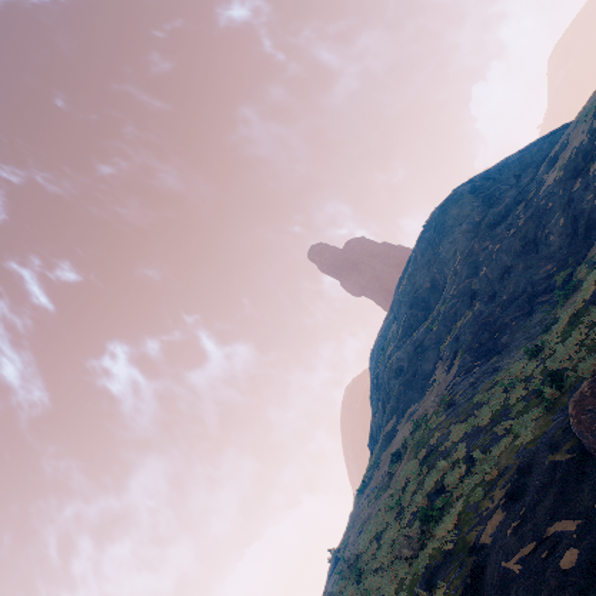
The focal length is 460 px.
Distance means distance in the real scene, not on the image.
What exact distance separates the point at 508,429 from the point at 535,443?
10.1ft

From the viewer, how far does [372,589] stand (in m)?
15.8

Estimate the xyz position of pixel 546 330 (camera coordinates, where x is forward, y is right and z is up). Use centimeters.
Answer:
(2375, 1183, -161)

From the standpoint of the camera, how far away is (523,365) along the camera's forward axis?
1946 centimetres

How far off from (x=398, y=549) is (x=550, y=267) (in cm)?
1966

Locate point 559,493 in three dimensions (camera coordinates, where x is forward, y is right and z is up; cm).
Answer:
(1097, 575, -437)

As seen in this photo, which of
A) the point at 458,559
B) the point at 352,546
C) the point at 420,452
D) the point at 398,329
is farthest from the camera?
the point at 398,329

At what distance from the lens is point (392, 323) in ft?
200

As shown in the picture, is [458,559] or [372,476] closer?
[458,559]

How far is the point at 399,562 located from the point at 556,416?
6.73m

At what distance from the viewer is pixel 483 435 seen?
1738 centimetres

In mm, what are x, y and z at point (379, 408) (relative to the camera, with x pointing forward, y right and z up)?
(43879, 7391, -10311)

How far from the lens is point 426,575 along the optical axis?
1271 centimetres

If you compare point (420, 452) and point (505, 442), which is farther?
point (420, 452)

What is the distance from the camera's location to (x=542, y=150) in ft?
138

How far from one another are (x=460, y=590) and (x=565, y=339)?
990cm

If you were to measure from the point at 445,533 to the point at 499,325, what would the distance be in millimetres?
18040

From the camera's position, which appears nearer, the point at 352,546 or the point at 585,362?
the point at 585,362

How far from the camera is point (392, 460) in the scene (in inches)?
1125

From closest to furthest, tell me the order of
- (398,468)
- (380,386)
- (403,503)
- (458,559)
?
1. (458,559)
2. (403,503)
3. (398,468)
4. (380,386)

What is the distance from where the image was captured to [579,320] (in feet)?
56.5

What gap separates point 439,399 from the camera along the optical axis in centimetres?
2600

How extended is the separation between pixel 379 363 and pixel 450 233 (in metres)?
16.5
